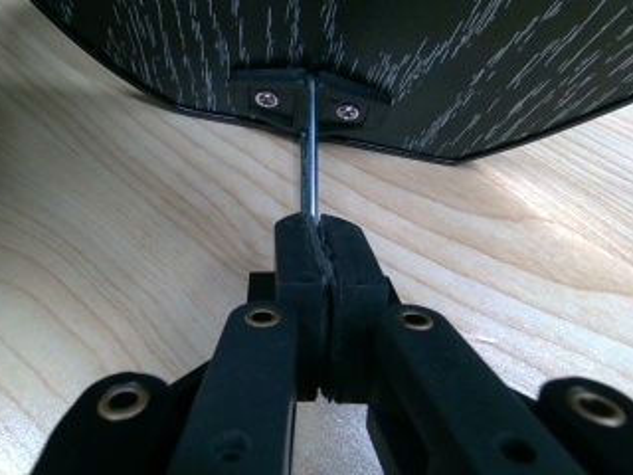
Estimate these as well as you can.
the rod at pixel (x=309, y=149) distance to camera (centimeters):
11.5
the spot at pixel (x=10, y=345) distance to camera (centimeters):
9.5
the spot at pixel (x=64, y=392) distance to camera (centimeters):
9.2
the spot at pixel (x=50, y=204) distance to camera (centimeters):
11.7
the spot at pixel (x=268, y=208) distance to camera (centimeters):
13.1
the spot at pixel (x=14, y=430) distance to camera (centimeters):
8.6
